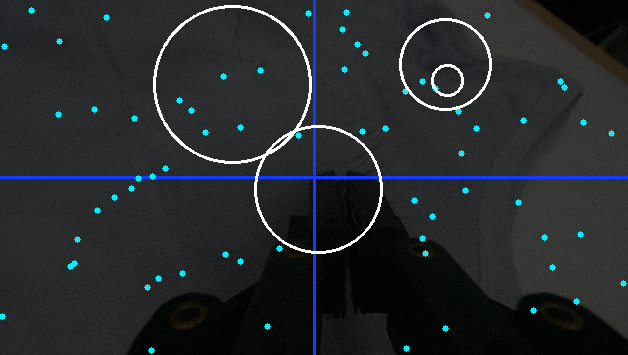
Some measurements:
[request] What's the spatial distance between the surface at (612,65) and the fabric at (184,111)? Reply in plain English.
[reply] From the surface at (612,65) to the fabric at (184,111) it is 42.3cm.
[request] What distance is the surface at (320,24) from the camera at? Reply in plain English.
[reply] The surface at (320,24) appears at a camera distance of 18.9cm.
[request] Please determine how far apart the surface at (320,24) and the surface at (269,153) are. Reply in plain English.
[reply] Measured in 3D, the distance from the surface at (320,24) to the surface at (269,153) is 10.1cm.
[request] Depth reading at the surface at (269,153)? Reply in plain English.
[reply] The distance from the camera to the surface at (269,153) is 13.3cm.
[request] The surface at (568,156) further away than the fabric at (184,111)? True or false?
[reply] True.
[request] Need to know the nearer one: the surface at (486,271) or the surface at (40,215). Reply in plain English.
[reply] Weighing the surface at (486,271) against the surface at (40,215) for camera distance, the nearer is the surface at (40,215).
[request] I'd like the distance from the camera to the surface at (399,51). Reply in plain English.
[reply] The distance between the camera and the surface at (399,51) comes out to 20.0cm.
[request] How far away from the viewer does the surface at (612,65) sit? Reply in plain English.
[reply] The surface at (612,65) appears at a camera distance of 33.1cm.
